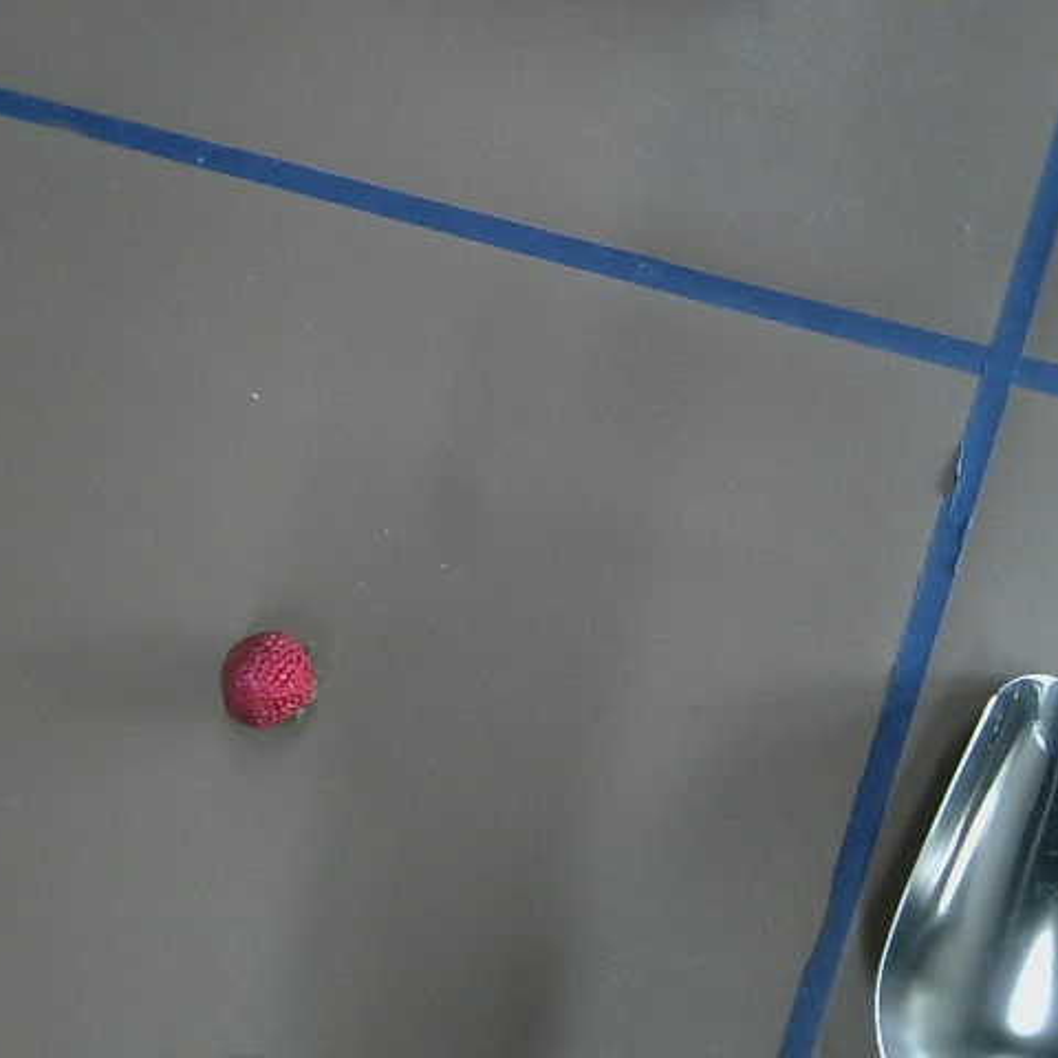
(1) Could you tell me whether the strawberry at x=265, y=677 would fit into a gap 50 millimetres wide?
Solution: Yes.
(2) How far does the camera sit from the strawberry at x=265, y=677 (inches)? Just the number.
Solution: 13.0
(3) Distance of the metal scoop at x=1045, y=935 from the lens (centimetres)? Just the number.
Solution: 30.8
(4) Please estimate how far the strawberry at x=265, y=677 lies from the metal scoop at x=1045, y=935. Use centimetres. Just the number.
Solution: 25.4
